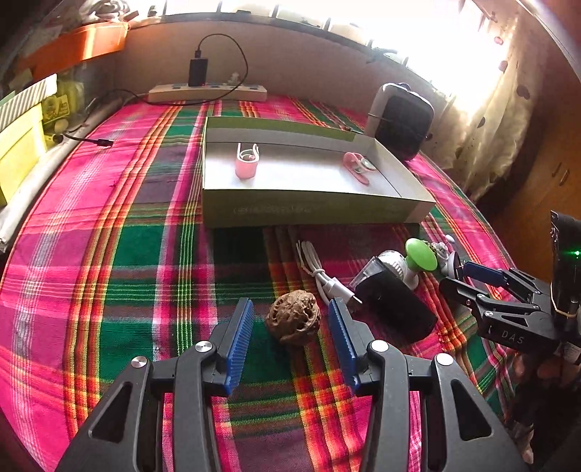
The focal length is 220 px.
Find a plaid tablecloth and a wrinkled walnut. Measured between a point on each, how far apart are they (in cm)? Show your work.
Plaid tablecloth: at (108, 254), depth: about 12.3 cm
Wrinkled walnut: at (293, 316), depth: about 10.8 cm
Gap in the image plane: about 13.6 cm
Depth gap = 12.3 - 10.8 = 1.5 cm
Distance = sqrt(gap in the image plane^2 + depth gap^2) = sqrt(13.6^2 + 1.5^2) = 13.7 cm
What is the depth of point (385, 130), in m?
0.33
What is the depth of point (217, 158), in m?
0.22
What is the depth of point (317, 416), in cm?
9.6
